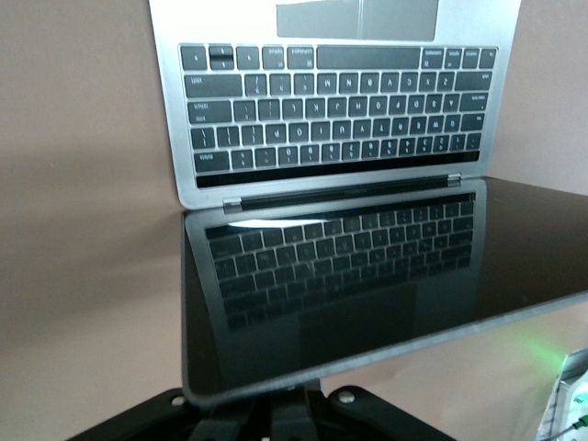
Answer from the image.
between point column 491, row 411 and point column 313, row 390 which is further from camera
point column 491, row 411
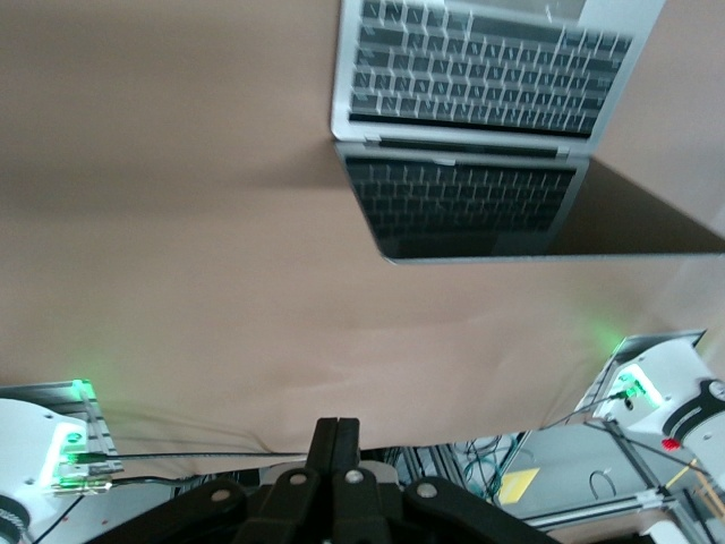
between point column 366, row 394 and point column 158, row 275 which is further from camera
point column 366, row 394
